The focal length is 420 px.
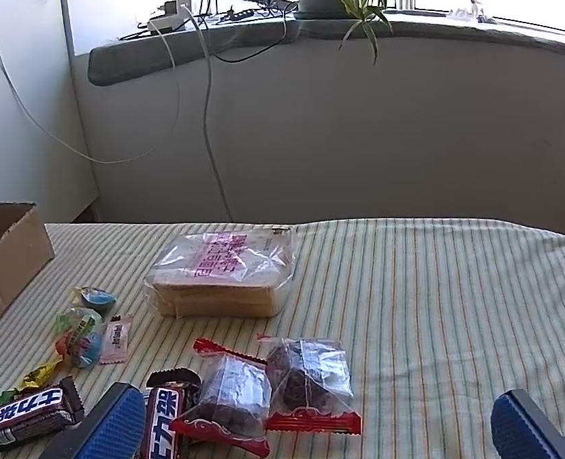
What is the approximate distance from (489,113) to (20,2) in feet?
2.79

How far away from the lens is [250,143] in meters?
0.74

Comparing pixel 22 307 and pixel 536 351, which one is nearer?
pixel 536 351

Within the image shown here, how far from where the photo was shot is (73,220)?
2.589 ft

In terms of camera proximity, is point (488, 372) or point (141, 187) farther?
point (141, 187)

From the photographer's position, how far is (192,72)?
698 mm

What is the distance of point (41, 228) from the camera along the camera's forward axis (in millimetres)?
397

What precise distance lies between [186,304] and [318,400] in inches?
5.28

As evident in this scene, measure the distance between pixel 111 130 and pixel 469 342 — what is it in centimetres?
75.8

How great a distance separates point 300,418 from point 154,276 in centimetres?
15.6

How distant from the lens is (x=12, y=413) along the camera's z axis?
8.35 inches

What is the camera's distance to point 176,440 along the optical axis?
19.9 centimetres

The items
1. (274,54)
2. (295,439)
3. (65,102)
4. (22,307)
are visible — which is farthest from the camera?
(65,102)

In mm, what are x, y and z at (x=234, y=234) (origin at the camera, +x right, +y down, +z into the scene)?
(-41, 4, 357)

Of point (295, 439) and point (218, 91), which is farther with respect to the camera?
point (218, 91)

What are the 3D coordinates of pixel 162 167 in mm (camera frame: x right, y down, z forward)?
(-237, -124, 801)

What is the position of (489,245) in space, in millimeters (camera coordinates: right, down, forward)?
(191, 12, 355)

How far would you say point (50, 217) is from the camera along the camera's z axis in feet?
2.35

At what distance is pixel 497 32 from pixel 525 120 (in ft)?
0.54

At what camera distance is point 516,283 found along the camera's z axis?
0.31m

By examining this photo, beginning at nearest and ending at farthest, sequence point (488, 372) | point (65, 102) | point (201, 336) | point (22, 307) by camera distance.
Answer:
1. point (488, 372)
2. point (201, 336)
3. point (22, 307)
4. point (65, 102)

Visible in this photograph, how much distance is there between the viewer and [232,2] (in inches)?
42.25

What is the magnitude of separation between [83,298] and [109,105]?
0.57 m
